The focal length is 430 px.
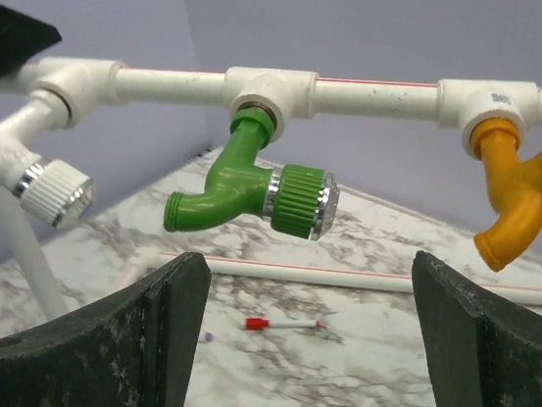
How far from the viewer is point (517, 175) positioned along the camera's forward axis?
192 mm

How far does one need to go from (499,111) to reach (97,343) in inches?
9.42

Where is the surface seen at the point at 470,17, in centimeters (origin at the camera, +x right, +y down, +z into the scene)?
(28.4, -26.6, 57.3)

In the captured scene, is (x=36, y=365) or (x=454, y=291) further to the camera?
(x=454, y=291)

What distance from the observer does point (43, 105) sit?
0.988 feet

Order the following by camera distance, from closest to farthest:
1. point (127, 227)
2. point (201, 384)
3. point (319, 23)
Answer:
point (201, 384) → point (319, 23) → point (127, 227)

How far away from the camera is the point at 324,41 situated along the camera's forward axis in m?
0.75

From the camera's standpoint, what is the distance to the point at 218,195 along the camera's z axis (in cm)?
21.6

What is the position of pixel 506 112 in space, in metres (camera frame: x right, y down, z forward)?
(0.138, -0.054, 0.234)

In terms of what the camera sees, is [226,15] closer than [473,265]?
No

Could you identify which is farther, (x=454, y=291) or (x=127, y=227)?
(x=127, y=227)

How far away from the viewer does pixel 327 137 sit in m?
0.86

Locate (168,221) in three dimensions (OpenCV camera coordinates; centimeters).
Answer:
(-4.8, 0.8, 20.8)

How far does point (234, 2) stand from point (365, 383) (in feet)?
2.37

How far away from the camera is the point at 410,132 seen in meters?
0.73

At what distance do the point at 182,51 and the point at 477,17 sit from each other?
628 mm

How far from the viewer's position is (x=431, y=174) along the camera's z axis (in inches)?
29.08

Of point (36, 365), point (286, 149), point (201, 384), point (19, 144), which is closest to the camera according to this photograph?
point (36, 365)

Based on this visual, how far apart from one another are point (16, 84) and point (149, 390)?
1.039ft

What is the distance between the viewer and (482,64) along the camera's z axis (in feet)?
1.94

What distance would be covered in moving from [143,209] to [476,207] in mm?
625

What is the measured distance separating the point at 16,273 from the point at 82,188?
566mm

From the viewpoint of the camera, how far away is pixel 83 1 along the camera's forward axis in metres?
0.77
